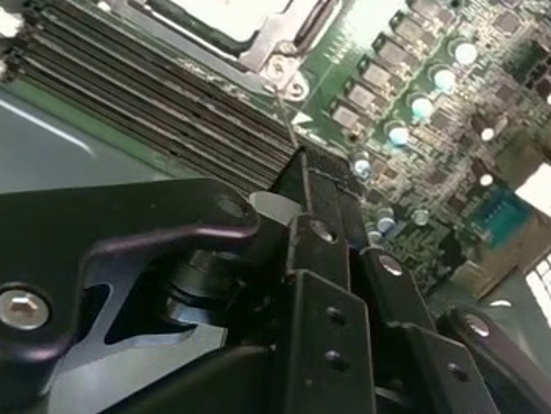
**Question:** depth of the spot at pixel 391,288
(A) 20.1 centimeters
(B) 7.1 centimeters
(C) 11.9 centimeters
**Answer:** C

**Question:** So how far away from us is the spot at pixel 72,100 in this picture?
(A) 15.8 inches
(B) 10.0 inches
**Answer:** B

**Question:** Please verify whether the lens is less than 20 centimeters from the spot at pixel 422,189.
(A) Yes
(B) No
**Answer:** B

